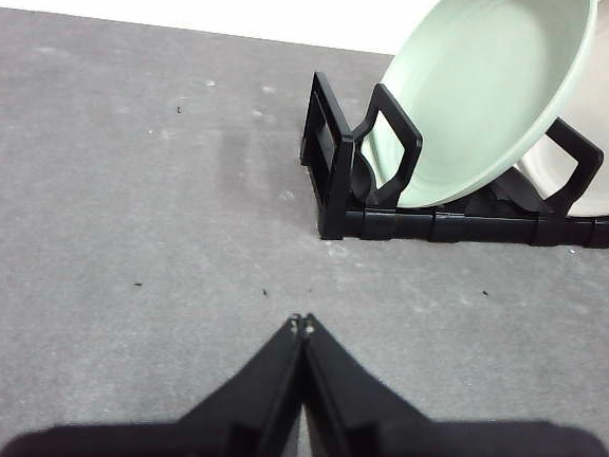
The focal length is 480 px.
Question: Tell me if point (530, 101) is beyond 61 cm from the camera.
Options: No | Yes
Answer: No

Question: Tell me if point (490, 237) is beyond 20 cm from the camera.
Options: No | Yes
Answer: Yes

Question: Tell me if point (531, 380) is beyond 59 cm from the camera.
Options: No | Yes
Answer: No

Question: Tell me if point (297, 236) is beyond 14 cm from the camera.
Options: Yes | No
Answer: Yes

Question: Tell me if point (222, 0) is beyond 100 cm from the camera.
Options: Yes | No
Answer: No

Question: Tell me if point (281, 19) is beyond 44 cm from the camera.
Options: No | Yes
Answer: Yes

